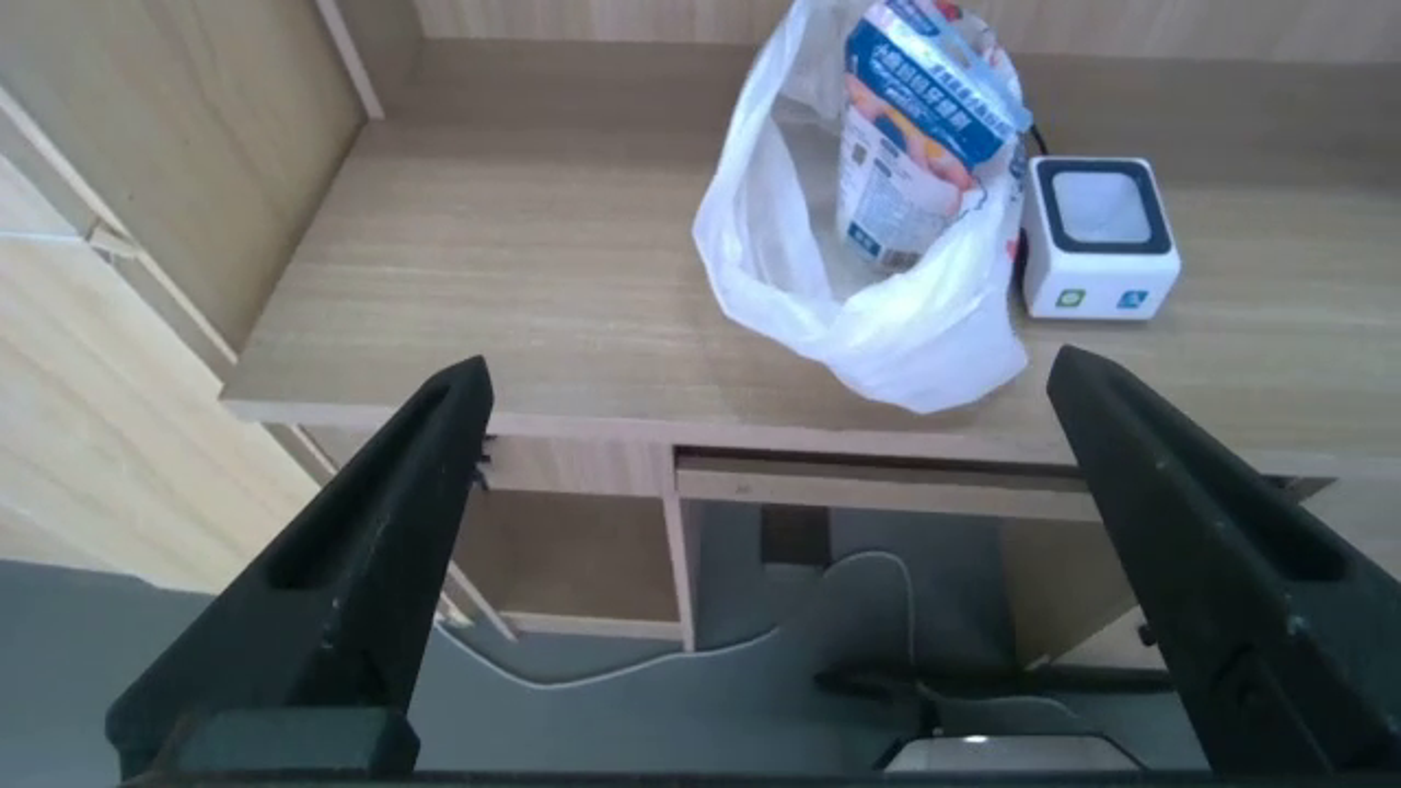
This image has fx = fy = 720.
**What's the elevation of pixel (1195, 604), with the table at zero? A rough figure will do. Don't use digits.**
three hundred twenty-two millimetres

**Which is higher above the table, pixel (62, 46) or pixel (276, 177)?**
pixel (62, 46)

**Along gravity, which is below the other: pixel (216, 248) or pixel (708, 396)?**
pixel (708, 396)

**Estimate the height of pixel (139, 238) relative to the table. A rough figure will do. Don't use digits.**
eighty-eight millimetres

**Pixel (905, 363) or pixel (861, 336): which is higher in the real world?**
pixel (861, 336)

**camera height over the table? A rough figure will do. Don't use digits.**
four hundred eleven millimetres

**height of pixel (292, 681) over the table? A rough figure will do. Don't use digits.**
three hundred thirty-seven millimetres

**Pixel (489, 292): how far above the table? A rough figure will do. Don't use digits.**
zero millimetres

